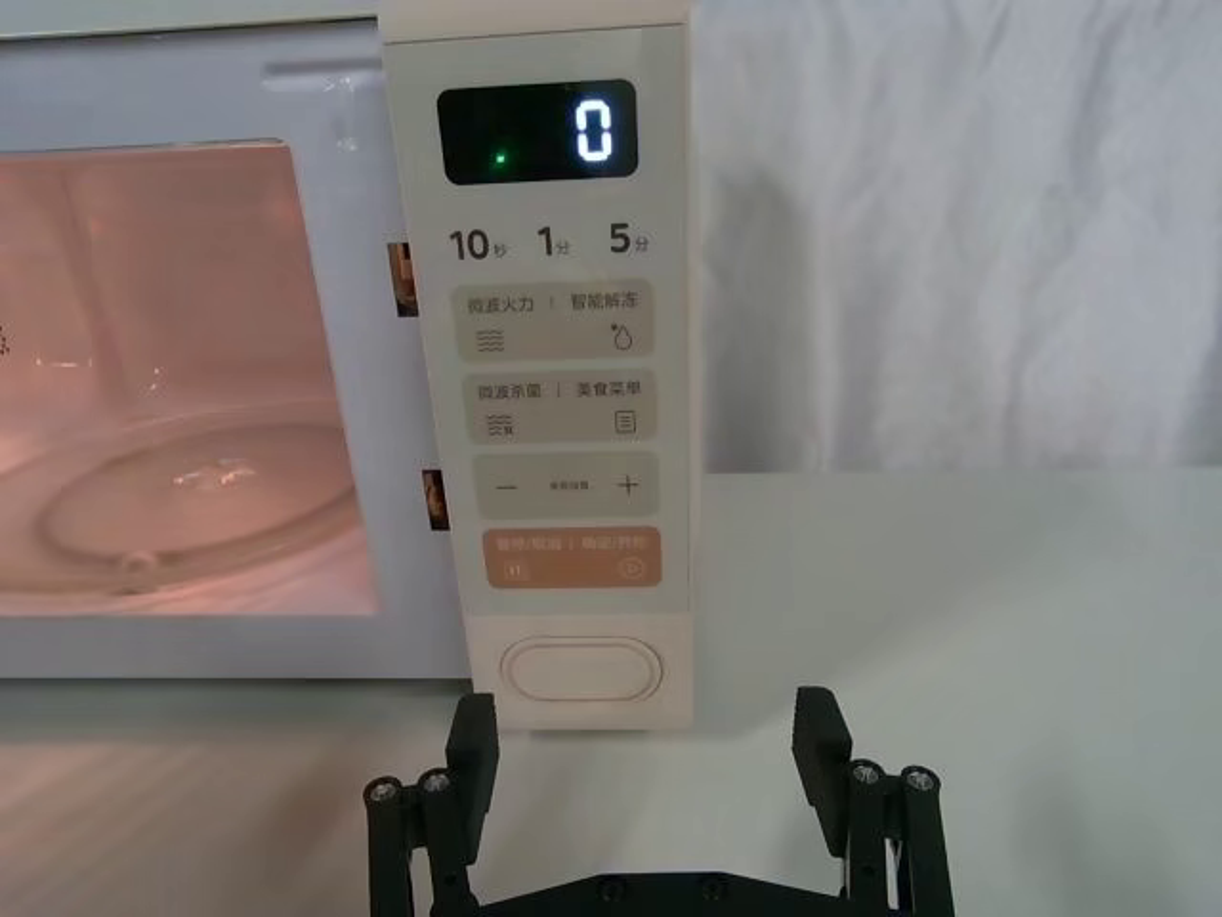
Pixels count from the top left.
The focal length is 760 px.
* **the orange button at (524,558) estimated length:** 5.9 centimeters
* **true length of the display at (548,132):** 5.2 centimeters
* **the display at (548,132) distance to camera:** 20.0 centimeters
